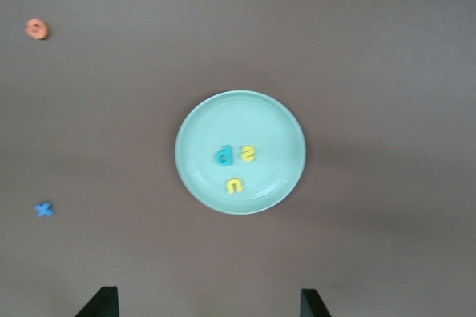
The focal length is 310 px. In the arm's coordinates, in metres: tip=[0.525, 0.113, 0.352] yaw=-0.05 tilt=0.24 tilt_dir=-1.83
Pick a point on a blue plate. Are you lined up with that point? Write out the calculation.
Blue plate: pixel (240, 145)
Going straight down, the gripper lands at: (234, 145)
Error right in the image ≈ 0.010 m
Error up in the image ≈ 0.000 m
Image right, in the arm's axes = (cos(yaw), sin(yaw)) = (cos(-0.05), sin(-0.05)) = (0.999, -0.050)
Image up, in the arm's axes = (-sin(yaw), cos(yaw)) = (0.050, 0.999)
Move = error right * image right + error up * image up = 0.010 * (0.999, -0.050) + 0.000 * (0.050, 0.999) = (0.010, -0.001) m
Goal = tip + move = (0.525, 0.113) + (0.010, -0.001) = (0.535, 0.112) m
Distance to move = sqrt(0.010^2 + (-0.001)^2) = 0.010 m
Lined up (within 0.02 m)? 0.010 < 0.02, so yes
